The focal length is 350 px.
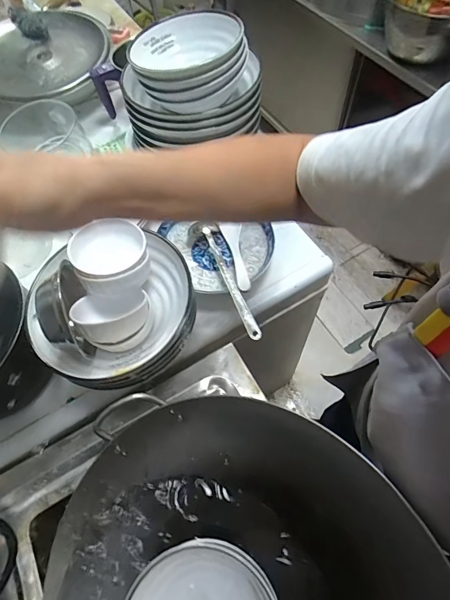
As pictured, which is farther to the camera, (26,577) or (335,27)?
(335,27)

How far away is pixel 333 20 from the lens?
111.3cm

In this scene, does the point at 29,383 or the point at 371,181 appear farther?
the point at 29,383

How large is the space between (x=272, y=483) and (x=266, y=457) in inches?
1.58

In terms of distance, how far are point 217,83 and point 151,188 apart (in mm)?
359

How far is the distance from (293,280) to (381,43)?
0.88 m

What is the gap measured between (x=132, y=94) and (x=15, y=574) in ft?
2.41

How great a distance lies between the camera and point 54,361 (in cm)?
46.0

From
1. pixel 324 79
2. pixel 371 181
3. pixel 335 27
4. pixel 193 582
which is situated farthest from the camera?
pixel 324 79

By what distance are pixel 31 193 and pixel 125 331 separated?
0.895 ft

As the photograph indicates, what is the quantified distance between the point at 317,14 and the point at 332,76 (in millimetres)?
317

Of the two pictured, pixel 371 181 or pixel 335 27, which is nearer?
pixel 371 181

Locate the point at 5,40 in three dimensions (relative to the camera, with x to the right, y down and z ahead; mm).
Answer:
(-550, -650, 875)

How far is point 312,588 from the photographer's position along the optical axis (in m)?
0.44

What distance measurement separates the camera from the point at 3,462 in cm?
53.8

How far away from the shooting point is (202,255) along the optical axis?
0.66m

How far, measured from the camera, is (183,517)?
49.3 centimetres

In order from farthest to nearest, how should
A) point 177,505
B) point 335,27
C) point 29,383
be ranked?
point 335,27
point 29,383
point 177,505

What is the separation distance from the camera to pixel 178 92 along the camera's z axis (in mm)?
544

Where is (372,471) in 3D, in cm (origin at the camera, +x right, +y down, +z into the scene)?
(14.3, 16.6, 34.0)

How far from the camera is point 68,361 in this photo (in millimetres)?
472

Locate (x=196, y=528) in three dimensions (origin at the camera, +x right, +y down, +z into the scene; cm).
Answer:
(-3.8, 31.5, 48.8)

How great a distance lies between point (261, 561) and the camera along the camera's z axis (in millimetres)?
469
